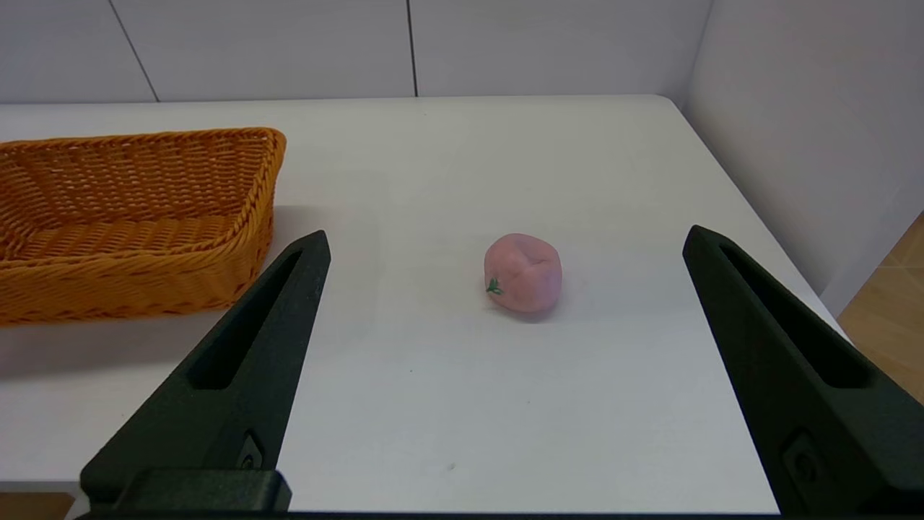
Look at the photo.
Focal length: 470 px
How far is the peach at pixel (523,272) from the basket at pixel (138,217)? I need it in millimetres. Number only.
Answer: 400
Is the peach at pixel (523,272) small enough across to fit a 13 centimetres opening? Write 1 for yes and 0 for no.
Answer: 1
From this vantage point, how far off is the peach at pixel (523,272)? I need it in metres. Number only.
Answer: 0.353
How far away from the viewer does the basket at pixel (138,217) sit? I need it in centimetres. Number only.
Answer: 47.6
